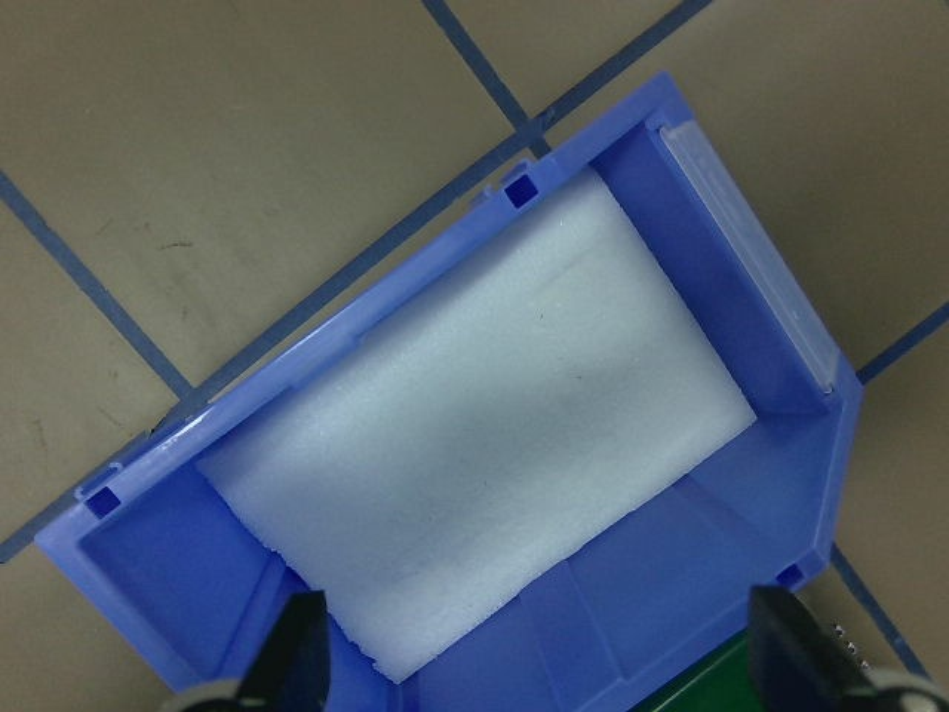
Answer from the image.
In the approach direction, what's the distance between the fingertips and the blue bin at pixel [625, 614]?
148 mm
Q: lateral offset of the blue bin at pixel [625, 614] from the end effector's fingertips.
55 mm to the right
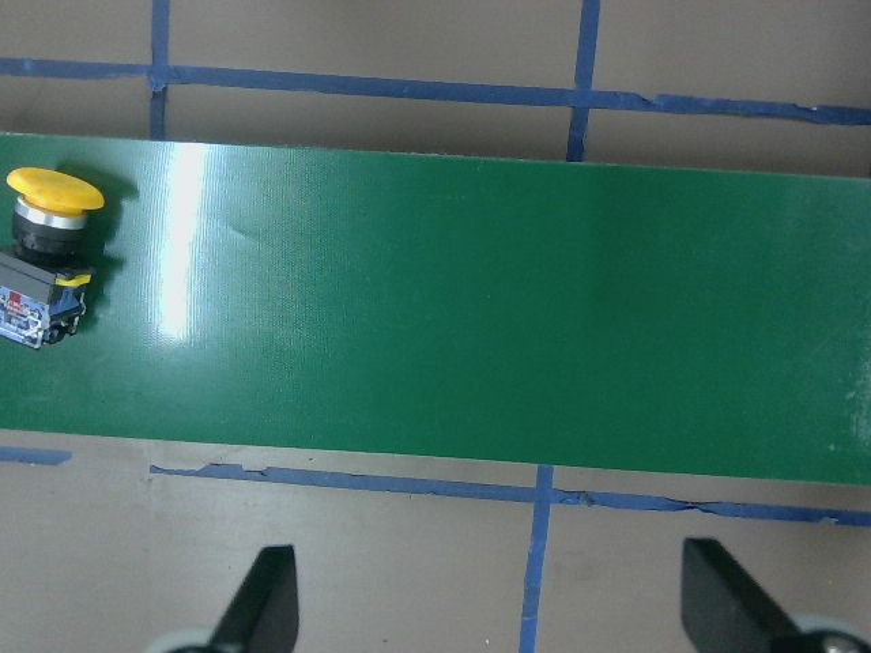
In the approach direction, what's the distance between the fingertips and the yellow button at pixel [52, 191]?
141 mm
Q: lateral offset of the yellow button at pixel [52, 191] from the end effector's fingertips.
191 mm to the left
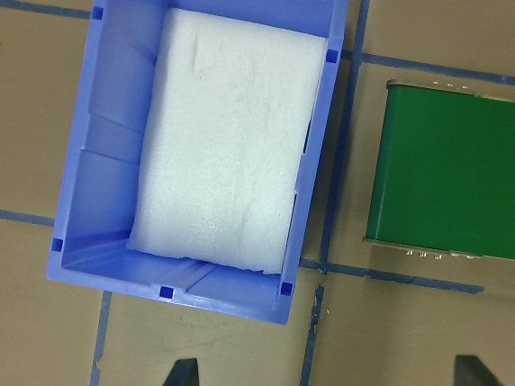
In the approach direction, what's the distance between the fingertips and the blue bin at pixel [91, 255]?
218 mm
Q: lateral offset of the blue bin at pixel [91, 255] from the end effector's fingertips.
193 mm to the left
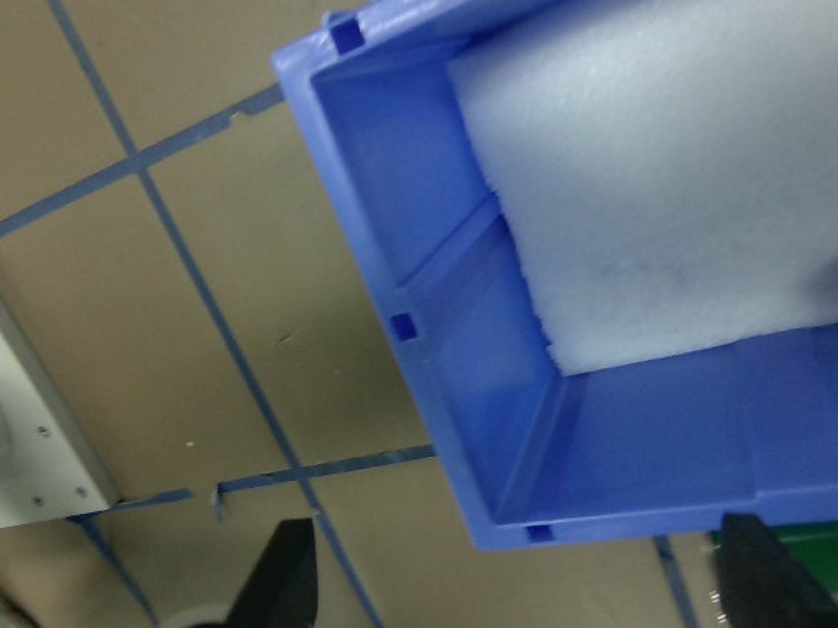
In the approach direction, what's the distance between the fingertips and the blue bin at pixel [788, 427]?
85 mm
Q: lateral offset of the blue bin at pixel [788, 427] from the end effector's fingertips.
110 mm to the right
